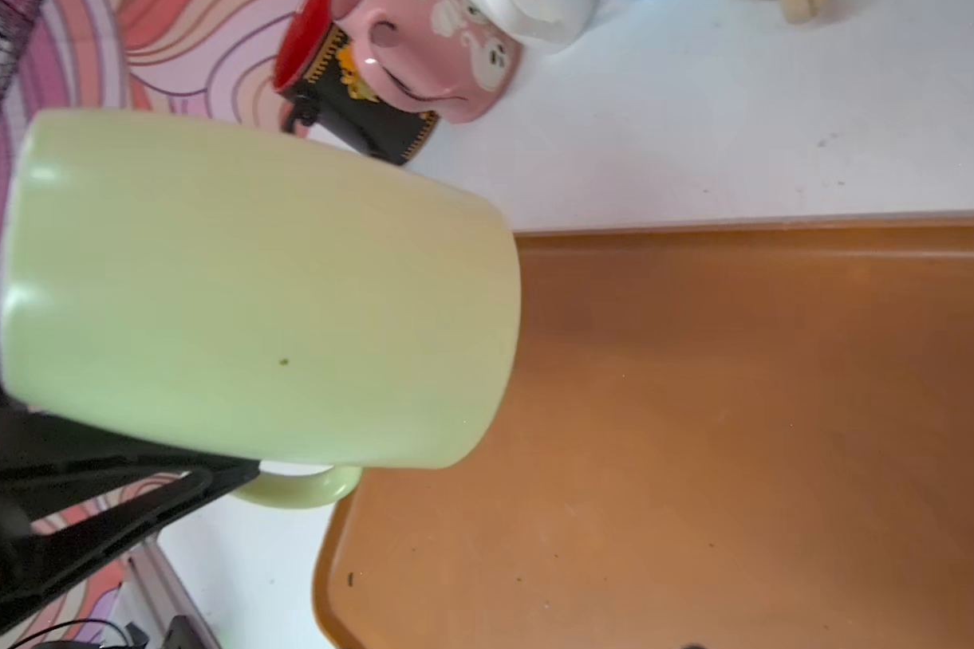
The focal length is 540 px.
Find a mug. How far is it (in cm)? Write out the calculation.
Location: (254, 294)
Endpoints: (216, 453), (298, 139)
Span in pixels = √((298 - 216)² + (453 - 139)²) = 325 px
Physical span ≈ 7.5 cm
Depth = focal length × physical span / span in pixels = 540 × 7.5 / 325 = 12.5 cm
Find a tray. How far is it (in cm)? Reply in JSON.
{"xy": [852, 473], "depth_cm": 20.0}
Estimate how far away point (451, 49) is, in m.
0.38
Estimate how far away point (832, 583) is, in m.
0.19
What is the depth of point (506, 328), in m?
0.15
